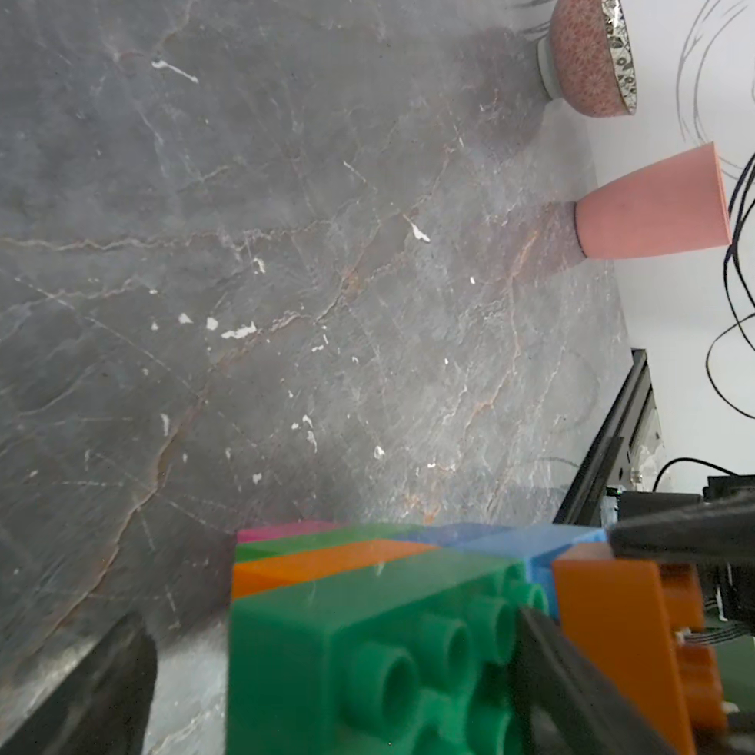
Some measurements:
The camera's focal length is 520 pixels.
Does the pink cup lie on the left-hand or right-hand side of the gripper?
right

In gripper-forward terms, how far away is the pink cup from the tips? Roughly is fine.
approximately 14 inches

